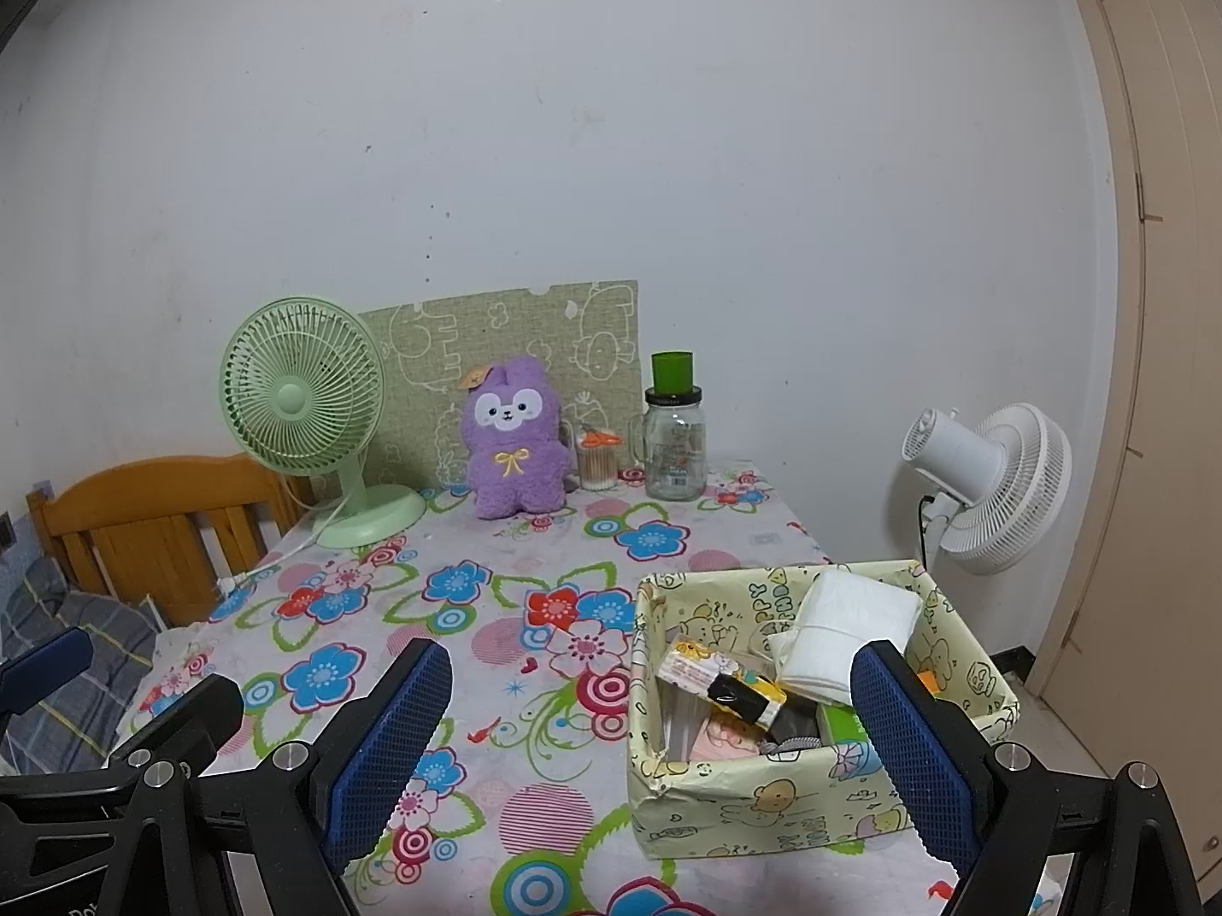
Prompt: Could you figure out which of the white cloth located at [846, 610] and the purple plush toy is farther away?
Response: Probably the purple plush toy.

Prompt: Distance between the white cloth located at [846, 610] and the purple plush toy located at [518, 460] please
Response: About 476 millimeters, straight-line.

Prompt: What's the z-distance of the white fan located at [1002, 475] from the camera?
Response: 676 millimeters from the camera.

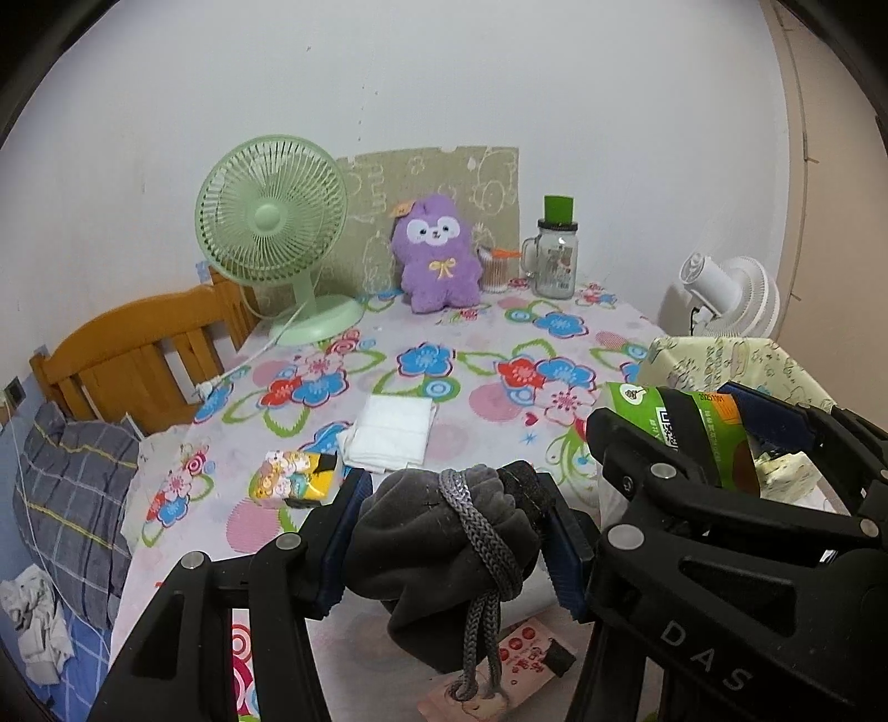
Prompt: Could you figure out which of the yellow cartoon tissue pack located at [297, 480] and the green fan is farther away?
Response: Probably the green fan.

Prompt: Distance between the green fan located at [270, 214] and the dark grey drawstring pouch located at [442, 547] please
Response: About 434 millimeters, straight-line.

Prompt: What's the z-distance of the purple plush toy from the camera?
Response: 534 millimeters from the camera.

